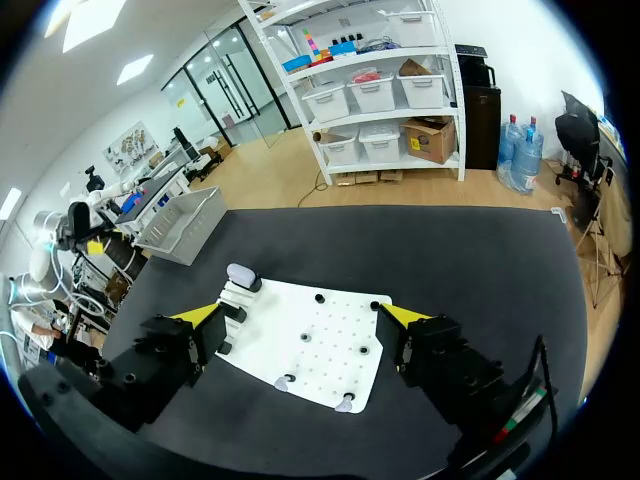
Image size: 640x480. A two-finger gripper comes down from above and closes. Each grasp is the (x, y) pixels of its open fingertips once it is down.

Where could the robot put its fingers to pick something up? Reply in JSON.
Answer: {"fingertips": [[287, 363], [287, 402]]}

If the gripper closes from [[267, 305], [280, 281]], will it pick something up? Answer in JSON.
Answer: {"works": false, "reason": "misses"}

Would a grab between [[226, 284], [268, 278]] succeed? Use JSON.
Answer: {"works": true}

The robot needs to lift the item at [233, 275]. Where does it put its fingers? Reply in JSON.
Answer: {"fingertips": [[239, 293], [253, 269]]}

